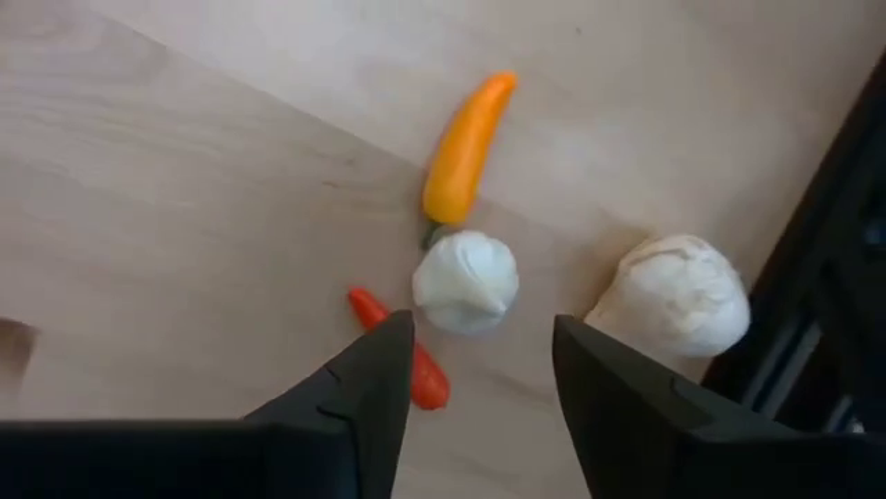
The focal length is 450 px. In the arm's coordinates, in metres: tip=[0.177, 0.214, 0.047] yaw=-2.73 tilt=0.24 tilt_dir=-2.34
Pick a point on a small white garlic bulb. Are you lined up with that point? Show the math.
Small white garlic bulb: pixel (672, 307)
Spot straight below the gripper: (452, 279)
Gap right in the image ≈ 0.071 m
Gap up in the image ≈ -0.009 m
Image right, in the arm's axes = (cos(yaw), sin(yaw)) = (cos(-2.73), sin(-2.73)) = (-0.916, -0.400)
Image up, in the arm's axes = (-sin(yaw), cos(yaw)) = (0.400, -0.916)
Move = gap right × image right + gap up × image up = 0.071 × (-0.916, -0.400) + (-0.009) × (0.400, -0.916) = (-0.069, -0.020) m
New position = tip + move = (0.177, 0.214) + (-0.069, -0.020) = (0.108, 0.194) m
Distance to move = √((-0.069)² + (-0.020)²) = 0.072 m
Lined up (within 0.02 m)? 0.072 ≥ 0.02, so no
